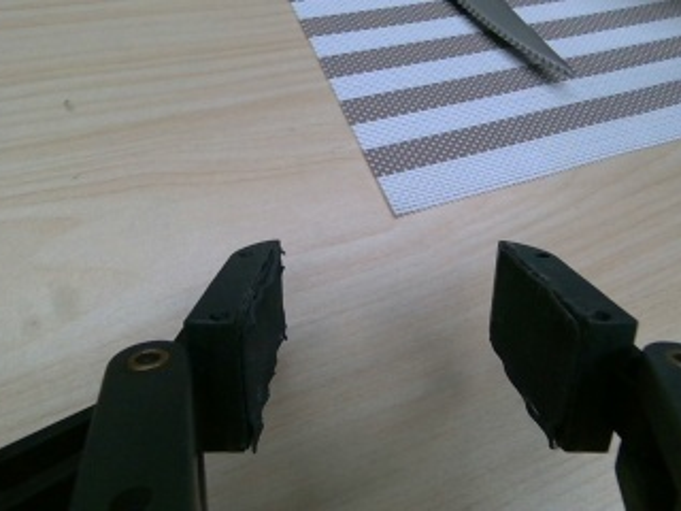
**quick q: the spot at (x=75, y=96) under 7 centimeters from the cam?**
no

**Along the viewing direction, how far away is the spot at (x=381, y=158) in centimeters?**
That's 14.7 centimeters.

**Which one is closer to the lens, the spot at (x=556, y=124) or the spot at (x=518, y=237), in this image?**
Pretty sure it's the spot at (x=518, y=237).

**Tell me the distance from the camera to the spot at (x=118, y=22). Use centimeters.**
Maybe 16.8 centimeters.

